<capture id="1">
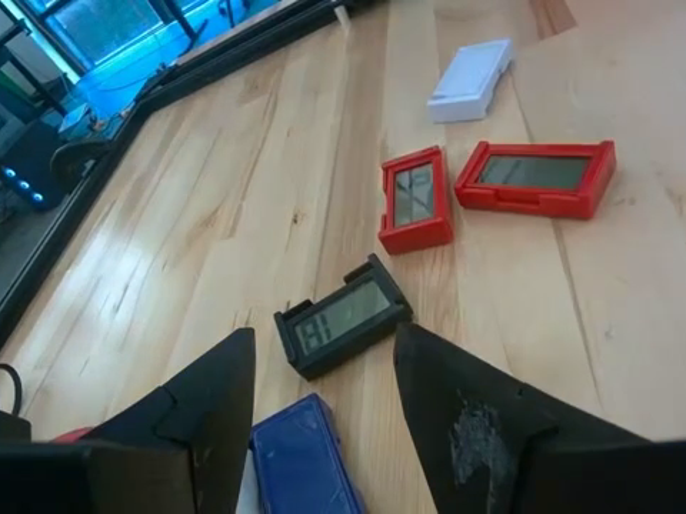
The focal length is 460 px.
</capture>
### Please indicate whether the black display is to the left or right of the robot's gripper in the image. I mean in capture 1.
right

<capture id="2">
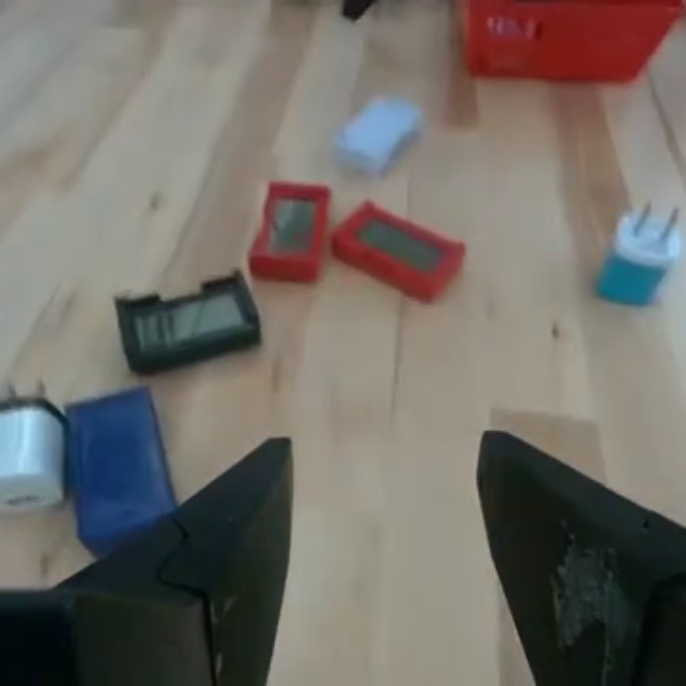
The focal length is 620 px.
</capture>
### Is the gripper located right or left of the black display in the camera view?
right

